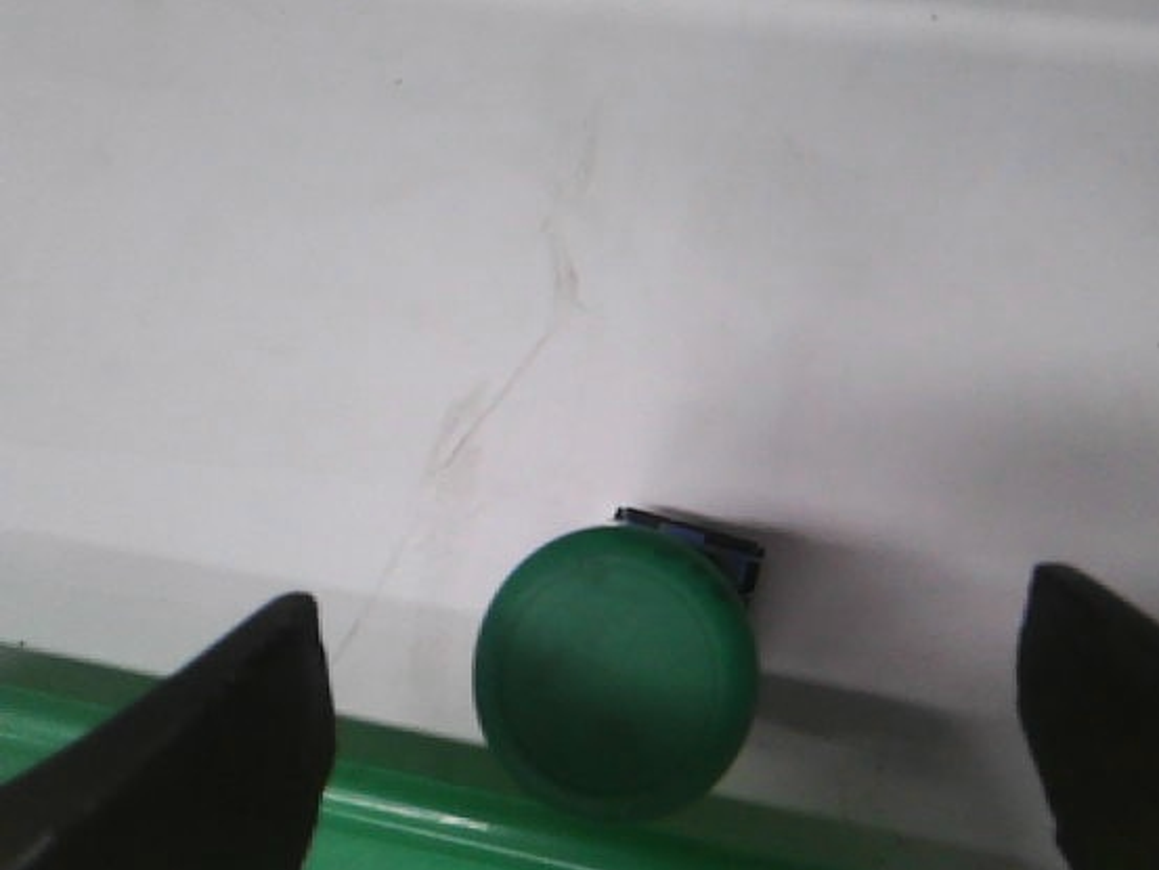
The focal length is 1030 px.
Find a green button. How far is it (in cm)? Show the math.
Location: (617, 663)
Edge pixels: (570, 810), (661, 538)
Apparent span = sqrt((661 - 570)^2 + (810 - 538)^2) = 287 px
Real span: about 3.7 cm
Depth = focal length * real span / apparent span = 1030 * 3.7 / 287 = 13.3 cm
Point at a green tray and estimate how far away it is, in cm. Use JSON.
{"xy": [426, 824], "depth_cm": 18.5}
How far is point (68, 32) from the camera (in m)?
0.247
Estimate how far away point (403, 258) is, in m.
0.230
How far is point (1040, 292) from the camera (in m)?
0.213
